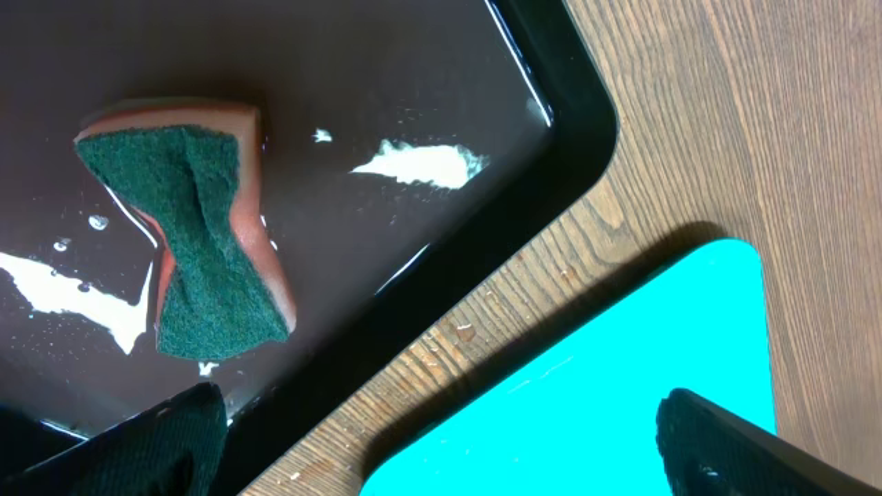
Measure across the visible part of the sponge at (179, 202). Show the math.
Real span ≈ 9.3 cm
Edge pixels: (162, 108), (209, 358)
Span in pixels = √((209 - 162)² + (358 - 108)²) = 254 px
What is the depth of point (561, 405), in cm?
30.6
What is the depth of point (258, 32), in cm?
15.7
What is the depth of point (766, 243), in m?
0.313
